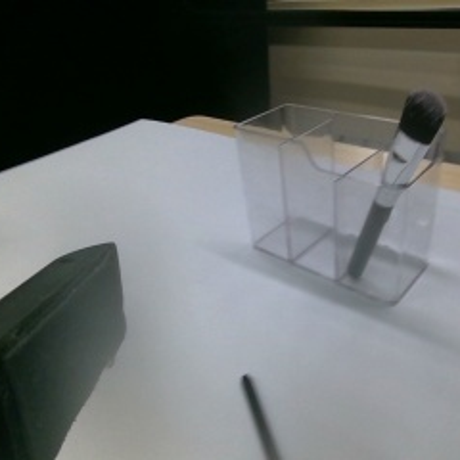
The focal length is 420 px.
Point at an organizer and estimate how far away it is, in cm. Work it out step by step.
Location: (311, 225)
Opposite edges: (244, 187), (433, 218)
Size in the image = √((433 − 244)² + (218 − 187)²) = 192 px
True size ≈ 13.2 cm
Depth = focal length × true size ÷ size in the image = 420 × 13.2 ÷ 192 = 28.9 cm
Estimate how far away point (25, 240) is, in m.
0.371
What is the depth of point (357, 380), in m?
0.222
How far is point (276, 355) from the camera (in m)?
0.241
